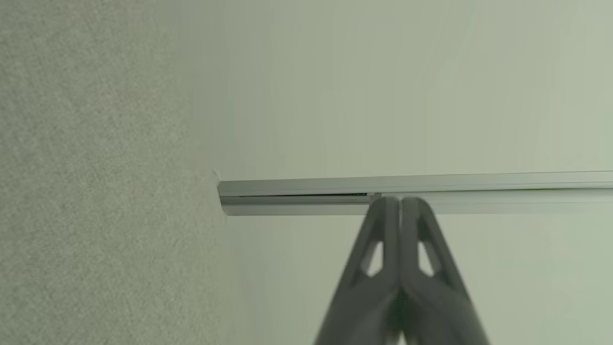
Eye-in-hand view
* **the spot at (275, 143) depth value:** 66.9 cm
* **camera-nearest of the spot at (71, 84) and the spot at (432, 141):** the spot at (71, 84)
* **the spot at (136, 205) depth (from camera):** 30.4 cm
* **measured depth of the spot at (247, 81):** 64.0 cm
